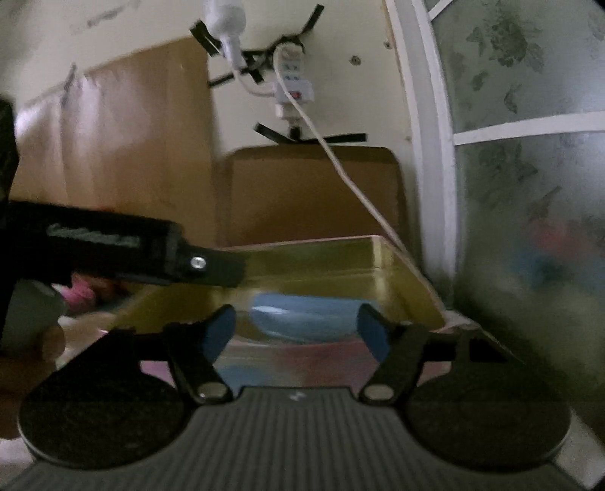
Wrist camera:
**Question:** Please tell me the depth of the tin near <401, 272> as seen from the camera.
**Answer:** 32.3 centimeters.

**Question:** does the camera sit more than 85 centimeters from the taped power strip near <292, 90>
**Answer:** No.

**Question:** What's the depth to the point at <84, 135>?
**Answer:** 49.5 centimeters.

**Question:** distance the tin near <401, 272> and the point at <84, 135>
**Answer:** 71.9 centimeters.

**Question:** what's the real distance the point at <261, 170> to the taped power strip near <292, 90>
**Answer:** 16.3 centimeters.

